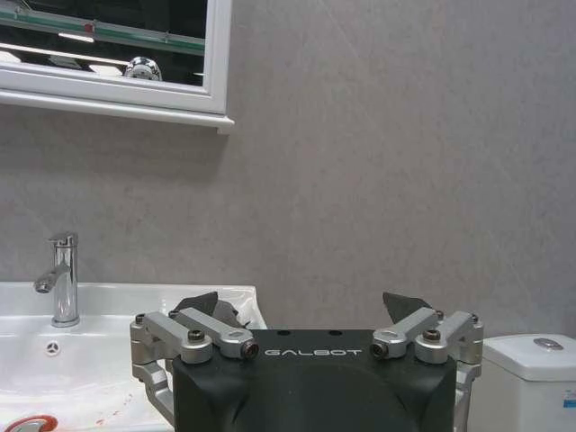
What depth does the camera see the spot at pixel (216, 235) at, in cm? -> 83 centimeters
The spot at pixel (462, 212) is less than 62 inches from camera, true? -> Yes
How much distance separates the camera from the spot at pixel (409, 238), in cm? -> 94 centimeters
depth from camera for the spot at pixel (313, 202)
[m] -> 0.87 meters
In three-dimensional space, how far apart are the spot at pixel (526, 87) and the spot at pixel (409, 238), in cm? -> 55 centimeters
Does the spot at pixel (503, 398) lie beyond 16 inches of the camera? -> Yes
